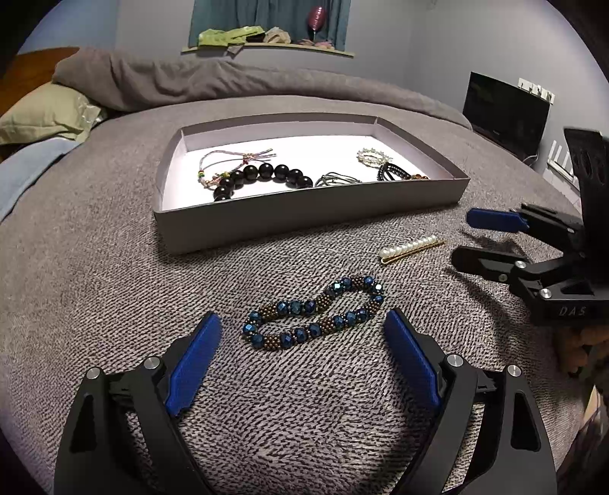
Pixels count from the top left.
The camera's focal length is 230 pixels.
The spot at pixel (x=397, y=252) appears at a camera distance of 146 millimetres.
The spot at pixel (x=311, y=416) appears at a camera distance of 74 millimetres.
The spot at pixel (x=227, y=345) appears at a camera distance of 95 millimetres.
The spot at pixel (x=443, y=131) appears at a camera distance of 558 millimetres.
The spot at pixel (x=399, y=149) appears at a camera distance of 290 millimetres.
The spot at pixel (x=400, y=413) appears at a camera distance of 74 millimetres.
